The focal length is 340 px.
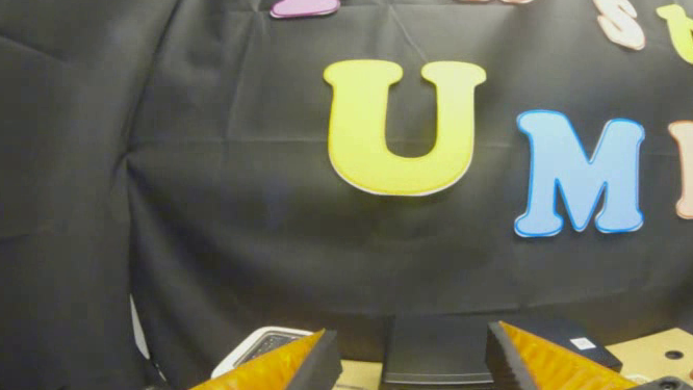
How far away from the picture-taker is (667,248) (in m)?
0.543

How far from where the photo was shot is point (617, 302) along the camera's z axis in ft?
1.864

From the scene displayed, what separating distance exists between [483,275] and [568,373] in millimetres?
599

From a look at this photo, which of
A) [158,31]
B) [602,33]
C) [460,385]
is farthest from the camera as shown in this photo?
[158,31]

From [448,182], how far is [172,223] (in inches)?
25.14

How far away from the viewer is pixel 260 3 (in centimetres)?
74.1

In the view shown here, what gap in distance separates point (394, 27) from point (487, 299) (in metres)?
0.733

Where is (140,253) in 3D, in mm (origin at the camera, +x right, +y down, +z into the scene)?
(-516, 164, 700)

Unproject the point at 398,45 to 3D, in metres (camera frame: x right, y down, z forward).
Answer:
(0.106, -0.389, 0.684)

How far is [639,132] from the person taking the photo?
1.846 feet

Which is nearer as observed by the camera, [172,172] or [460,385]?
[460,385]

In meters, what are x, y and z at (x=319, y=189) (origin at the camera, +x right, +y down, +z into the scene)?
(-0.055, -0.012, 0.682)

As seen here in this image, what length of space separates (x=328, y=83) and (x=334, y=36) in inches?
5.74

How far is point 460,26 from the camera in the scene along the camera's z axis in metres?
0.658

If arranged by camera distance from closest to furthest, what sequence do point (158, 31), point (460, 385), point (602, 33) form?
1. point (460, 385)
2. point (602, 33)
3. point (158, 31)

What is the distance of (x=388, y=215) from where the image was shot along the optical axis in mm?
662

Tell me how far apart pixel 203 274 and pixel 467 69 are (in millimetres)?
806

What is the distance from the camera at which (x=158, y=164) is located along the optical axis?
71.5 cm

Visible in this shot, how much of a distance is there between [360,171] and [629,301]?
75.7 cm

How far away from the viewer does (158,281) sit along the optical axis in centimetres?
71.1

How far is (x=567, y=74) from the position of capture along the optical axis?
60.2 cm

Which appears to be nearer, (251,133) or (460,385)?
(460,385)
